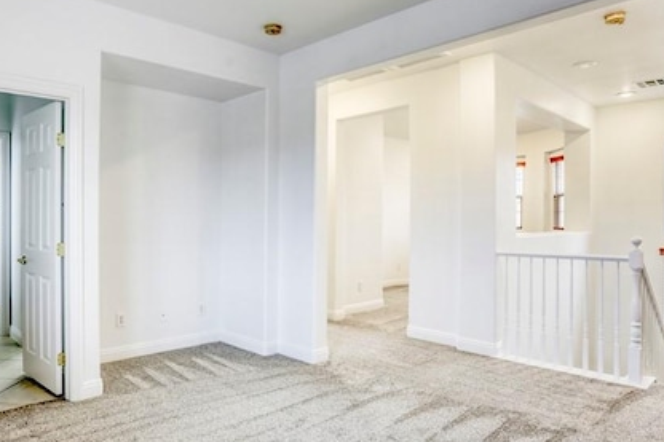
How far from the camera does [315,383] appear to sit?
3777mm

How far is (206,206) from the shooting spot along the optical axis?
194 inches

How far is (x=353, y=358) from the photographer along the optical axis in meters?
4.55

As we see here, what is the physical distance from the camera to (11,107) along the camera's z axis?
4747mm

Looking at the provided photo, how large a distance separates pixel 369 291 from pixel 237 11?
441cm

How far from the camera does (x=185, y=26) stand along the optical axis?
384 cm

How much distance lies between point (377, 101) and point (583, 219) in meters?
3.75

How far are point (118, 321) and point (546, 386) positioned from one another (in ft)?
11.6

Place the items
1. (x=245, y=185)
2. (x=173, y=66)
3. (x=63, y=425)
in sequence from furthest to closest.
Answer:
(x=245, y=185) > (x=173, y=66) > (x=63, y=425)

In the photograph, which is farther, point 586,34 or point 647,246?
point 647,246

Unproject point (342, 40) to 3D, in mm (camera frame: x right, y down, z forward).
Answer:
(75, -1483, 4091)

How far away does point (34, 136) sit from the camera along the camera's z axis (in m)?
3.63

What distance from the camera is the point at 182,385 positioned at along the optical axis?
366cm

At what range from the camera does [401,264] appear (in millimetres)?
9972

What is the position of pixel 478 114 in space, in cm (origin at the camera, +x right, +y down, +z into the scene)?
(140, -104, 492)

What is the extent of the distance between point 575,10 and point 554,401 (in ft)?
8.28

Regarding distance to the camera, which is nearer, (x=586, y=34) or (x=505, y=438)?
(x=505, y=438)

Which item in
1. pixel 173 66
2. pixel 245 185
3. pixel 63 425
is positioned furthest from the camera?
pixel 245 185

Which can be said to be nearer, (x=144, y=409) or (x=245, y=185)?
(x=144, y=409)

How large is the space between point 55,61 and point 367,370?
329 cm

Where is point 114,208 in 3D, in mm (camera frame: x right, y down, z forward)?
(-1946, -113, 4288)

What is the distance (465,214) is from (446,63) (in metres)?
1.54
